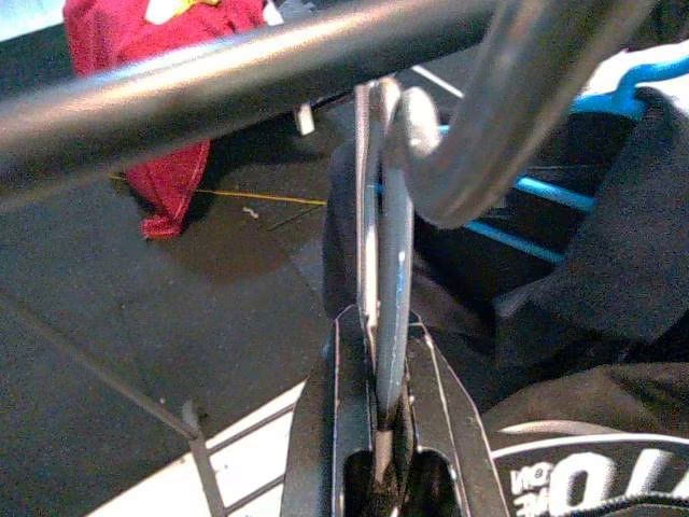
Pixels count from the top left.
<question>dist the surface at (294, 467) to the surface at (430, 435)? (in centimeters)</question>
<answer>Around 2.1 cm</answer>
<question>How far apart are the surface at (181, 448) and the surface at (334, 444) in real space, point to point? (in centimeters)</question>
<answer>Around 94.3 cm</answer>
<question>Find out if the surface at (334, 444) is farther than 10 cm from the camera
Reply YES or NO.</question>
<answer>NO</answer>
